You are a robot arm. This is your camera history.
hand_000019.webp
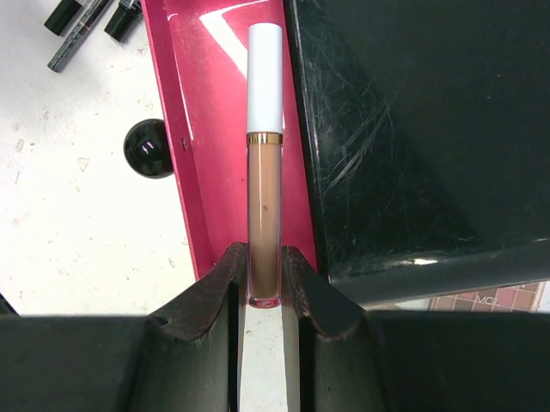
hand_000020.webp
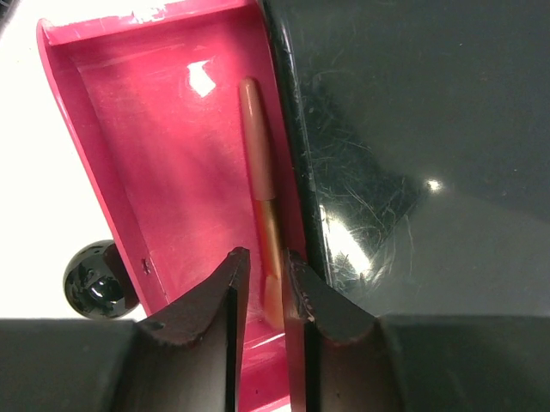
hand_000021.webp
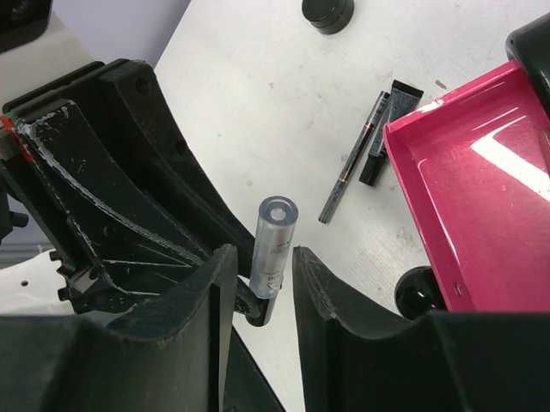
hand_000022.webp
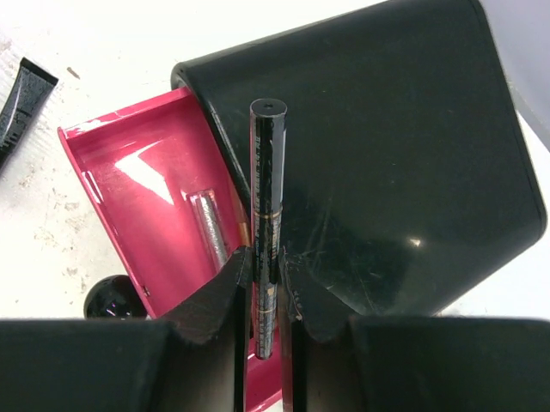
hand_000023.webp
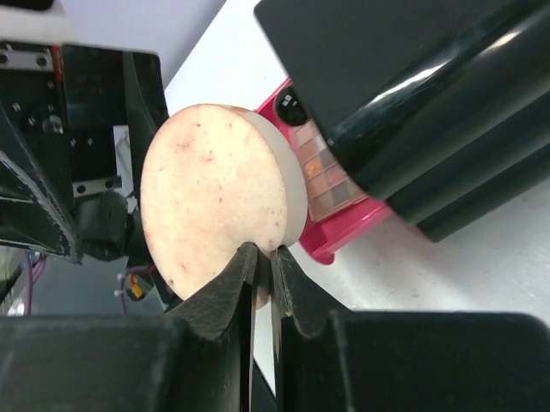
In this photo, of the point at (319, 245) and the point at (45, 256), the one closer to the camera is the point at (319, 245).
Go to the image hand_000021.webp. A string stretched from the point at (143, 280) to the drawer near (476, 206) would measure 17 centimeters.
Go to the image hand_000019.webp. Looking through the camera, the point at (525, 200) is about 17 centimeters away.
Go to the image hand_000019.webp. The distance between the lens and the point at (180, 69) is 20 centimeters.
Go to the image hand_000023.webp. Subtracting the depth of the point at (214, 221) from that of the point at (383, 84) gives 4 centimeters.
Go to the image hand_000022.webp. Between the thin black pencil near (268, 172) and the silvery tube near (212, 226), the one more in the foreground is the thin black pencil.
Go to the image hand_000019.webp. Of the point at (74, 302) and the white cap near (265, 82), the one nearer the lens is the white cap near (265, 82).
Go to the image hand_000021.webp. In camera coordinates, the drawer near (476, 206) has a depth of 19 centimeters.
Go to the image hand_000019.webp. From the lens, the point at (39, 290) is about 36 centimeters away.
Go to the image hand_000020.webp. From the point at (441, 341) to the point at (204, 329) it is 4 centimeters.
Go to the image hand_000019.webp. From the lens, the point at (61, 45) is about 32 centimeters away.
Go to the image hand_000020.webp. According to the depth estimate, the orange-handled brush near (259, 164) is 16 centimeters from the camera.
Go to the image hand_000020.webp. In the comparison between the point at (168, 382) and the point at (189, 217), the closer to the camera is the point at (168, 382).
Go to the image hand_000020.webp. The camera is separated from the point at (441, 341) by 3 centimeters.
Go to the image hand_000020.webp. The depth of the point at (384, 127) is 12 centimeters.
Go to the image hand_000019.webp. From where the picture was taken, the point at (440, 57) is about 16 centimeters away.
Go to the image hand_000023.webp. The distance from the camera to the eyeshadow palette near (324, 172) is 33 centimeters.
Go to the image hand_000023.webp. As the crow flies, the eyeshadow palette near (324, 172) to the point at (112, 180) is 17 centimeters.
